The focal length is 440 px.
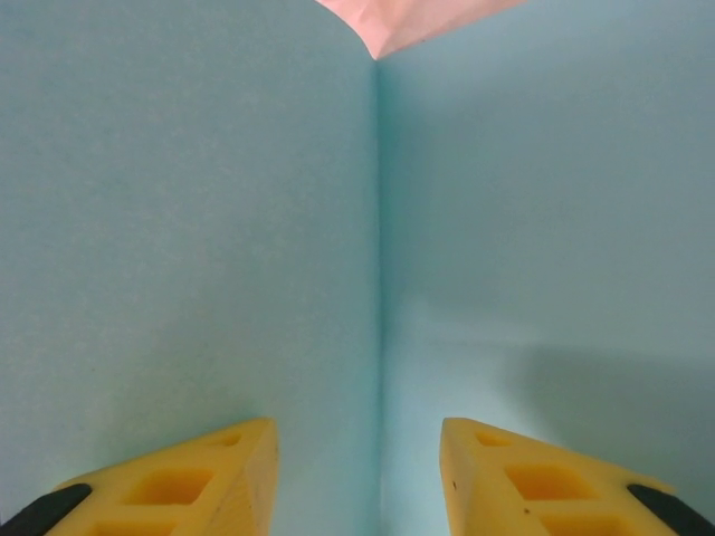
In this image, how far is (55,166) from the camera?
65 millimetres

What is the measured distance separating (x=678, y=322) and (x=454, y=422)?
43mm

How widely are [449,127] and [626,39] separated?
0.038m

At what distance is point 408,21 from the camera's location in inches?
4.38

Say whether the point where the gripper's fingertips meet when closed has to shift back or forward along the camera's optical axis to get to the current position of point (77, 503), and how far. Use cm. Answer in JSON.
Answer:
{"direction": "back", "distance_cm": 3.3}

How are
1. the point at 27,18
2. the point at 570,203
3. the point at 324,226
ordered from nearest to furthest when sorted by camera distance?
the point at 27,18 → the point at 570,203 → the point at 324,226

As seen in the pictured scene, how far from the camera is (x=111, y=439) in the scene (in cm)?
7.2

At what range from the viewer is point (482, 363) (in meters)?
0.105

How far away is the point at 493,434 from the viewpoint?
0.081 m

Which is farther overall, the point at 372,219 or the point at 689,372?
the point at 372,219

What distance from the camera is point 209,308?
0.084 metres

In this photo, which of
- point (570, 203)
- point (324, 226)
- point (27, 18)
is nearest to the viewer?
point (27, 18)

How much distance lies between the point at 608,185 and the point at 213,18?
0.260 feet

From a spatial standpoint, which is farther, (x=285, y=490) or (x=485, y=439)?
(x=285, y=490)

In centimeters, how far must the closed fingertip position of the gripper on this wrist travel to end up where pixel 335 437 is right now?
2.3

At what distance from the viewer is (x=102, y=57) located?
0.068 meters

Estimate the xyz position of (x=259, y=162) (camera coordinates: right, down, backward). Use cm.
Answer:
(-2.0, -2.3, -9.1)

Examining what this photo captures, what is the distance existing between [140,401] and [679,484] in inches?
3.75

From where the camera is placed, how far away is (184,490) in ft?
0.236

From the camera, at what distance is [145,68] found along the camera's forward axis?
0.239ft

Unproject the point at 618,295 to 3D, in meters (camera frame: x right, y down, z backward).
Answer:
(0.048, 0.004, -0.081)

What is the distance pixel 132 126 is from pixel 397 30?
7.5 cm

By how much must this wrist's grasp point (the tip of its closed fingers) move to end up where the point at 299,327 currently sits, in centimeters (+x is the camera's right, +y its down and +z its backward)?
(-1.4, -2.3, -0.9)

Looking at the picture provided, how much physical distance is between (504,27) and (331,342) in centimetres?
8.1

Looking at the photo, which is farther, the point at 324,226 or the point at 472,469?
the point at 324,226

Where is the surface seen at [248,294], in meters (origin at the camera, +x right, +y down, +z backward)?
(-0.023, 0.004, -0.091)

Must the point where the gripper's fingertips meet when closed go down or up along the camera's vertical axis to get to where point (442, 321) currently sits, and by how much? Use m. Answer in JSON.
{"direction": "up", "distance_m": 0.023}
